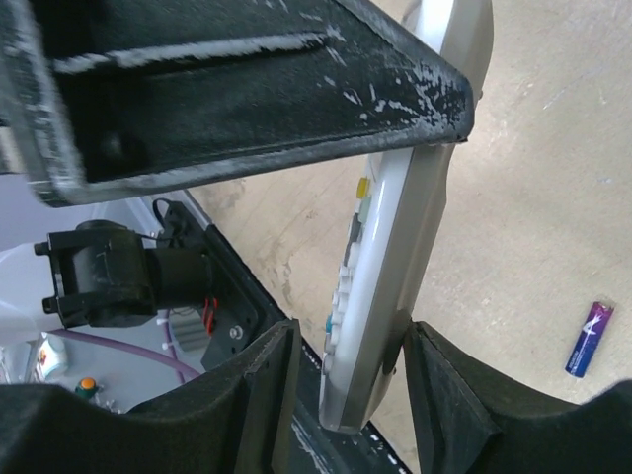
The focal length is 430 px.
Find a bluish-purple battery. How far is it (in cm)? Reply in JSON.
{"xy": [600, 313], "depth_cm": 22.9}
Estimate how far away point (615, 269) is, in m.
0.233
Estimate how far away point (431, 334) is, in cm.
12.1
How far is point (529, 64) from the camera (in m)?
0.259
